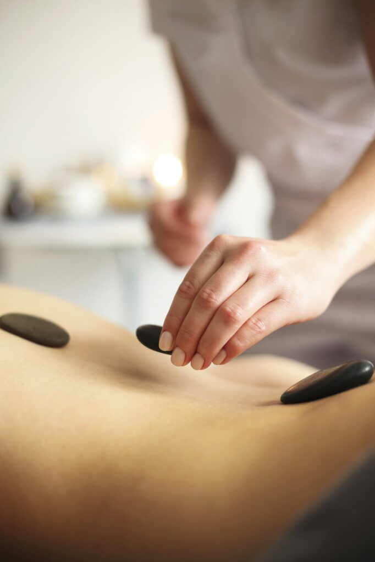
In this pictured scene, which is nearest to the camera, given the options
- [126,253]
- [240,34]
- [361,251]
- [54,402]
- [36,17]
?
[54,402]

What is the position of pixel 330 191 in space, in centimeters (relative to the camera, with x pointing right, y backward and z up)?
(25, -105, 16)

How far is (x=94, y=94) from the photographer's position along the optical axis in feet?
9.47

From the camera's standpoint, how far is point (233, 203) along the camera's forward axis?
3090 millimetres

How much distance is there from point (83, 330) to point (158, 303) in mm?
2325

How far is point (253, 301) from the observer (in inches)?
20.0

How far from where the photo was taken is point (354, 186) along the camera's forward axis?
62 centimetres

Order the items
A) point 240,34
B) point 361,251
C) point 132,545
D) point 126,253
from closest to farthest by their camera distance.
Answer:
point 132,545, point 361,251, point 240,34, point 126,253

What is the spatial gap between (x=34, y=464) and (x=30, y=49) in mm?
2690

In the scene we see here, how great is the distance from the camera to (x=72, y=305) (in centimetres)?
75

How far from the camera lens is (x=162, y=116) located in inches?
119

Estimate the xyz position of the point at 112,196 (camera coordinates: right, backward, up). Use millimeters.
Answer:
(-327, -2625, 370)

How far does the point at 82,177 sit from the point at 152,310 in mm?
749

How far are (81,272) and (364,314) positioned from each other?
205cm

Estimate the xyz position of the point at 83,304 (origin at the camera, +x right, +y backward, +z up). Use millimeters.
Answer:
(-505, -2939, -117)

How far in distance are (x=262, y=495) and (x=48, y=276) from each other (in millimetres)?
2658

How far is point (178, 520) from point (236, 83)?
82 cm

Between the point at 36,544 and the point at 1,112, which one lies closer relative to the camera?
the point at 36,544

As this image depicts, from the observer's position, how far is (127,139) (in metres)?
2.98

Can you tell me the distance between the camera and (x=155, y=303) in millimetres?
3000

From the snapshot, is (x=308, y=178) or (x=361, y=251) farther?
(x=308, y=178)

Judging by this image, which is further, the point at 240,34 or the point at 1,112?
the point at 1,112

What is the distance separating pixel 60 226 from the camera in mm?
2250
